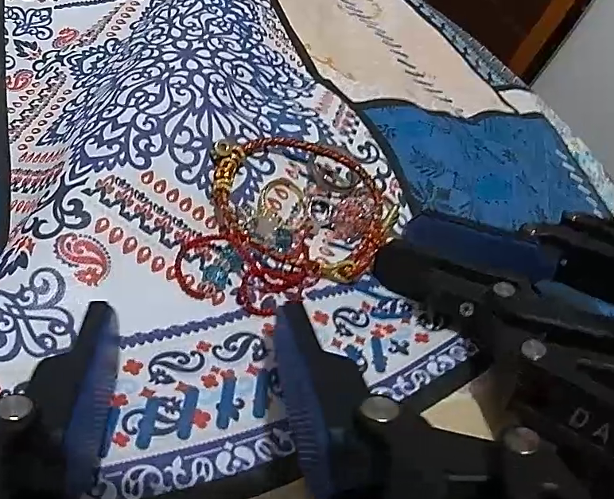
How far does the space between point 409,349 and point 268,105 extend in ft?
0.372

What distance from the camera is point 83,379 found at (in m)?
0.087

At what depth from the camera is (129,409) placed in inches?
4.30

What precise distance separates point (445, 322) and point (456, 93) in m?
0.208

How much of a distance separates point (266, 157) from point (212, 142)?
0.83 inches

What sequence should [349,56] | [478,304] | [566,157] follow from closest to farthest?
[478,304], [349,56], [566,157]

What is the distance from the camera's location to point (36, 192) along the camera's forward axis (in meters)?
0.157

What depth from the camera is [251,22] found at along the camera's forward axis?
8.82 inches

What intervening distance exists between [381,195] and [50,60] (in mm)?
178

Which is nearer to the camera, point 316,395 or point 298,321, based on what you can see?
point 316,395

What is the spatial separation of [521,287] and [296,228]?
0.078m

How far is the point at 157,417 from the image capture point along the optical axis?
0.110 metres

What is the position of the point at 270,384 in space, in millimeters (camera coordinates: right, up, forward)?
(-9, -36, 127)

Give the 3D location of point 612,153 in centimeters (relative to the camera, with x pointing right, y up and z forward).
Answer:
(78.0, 20.3, 103.8)

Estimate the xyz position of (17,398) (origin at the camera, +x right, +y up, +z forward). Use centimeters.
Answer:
(-5.0, -2.8, 7.4)

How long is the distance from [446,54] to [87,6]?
258 mm

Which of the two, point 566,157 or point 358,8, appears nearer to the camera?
point 566,157

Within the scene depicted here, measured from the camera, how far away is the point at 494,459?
0.244ft

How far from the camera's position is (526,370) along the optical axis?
0.382 feet

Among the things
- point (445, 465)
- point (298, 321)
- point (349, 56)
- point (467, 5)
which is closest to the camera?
point (445, 465)

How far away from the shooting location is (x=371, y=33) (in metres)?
0.326

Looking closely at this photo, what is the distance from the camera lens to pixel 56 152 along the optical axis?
0.554 ft

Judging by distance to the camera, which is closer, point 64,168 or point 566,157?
point 64,168
